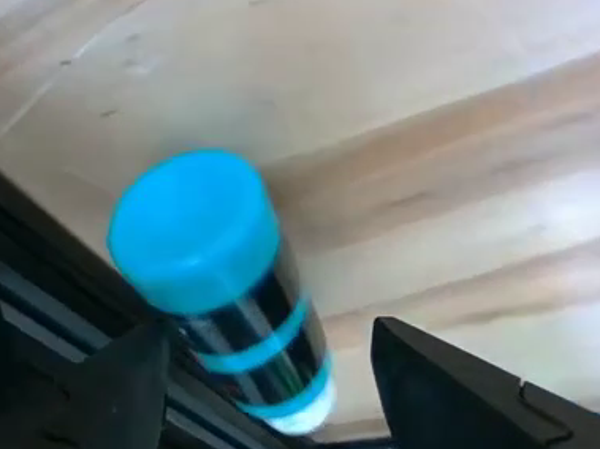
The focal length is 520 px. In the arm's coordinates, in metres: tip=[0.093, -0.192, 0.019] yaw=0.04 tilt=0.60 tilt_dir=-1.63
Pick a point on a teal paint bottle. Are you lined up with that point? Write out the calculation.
Teal paint bottle: pixel (220, 313)
Where the gripper would land if lowered vertically: (275, 337)
Offset right in the picture ≈ -0.011 m
Offset up in the picture ≈ 0.016 m
Picture right, in the arm's axes = (cos(yaw), sin(yaw)) = (cos(0.04), sin(0.04)) = (0.999, 0.040)
Picture up, in the arm's axes = (-sin(yaw), cos(yaw)) = (-0.040, 0.999)
Move = offset right × picture right + offset up × picture up = -0.011 × (0.999, 0.040) + 0.016 × (-0.040, 0.999) = (-0.012, 0.016) m
Target = tip + move = (0.093, -0.192) + (-0.012, 0.016) = (0.081, -0.176) m
Length of the move = √((-0.012)² + 0.016²) = 0.02000 m
Lined up (within 0.02 m)? 0.02000 ≥ 0.02, so no
